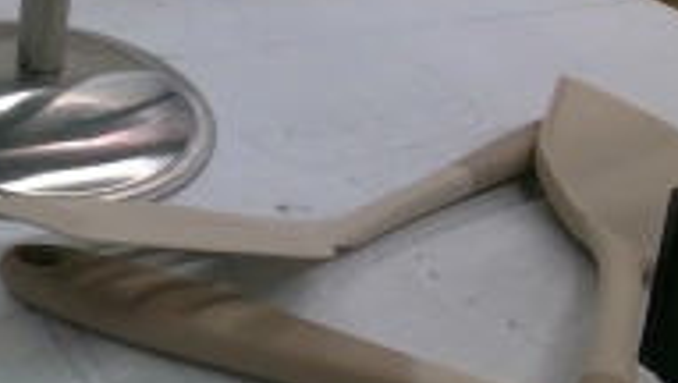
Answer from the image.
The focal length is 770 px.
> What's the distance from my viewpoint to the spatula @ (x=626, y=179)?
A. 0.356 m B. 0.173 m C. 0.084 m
A.
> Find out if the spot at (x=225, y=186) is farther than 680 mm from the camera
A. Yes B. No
B.
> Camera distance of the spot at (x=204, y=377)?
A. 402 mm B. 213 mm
B.
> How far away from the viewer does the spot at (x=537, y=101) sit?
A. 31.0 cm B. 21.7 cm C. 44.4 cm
C.
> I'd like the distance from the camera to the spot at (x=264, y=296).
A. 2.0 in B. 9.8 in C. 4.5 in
B.
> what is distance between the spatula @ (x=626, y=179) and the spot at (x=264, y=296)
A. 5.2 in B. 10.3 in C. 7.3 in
C.
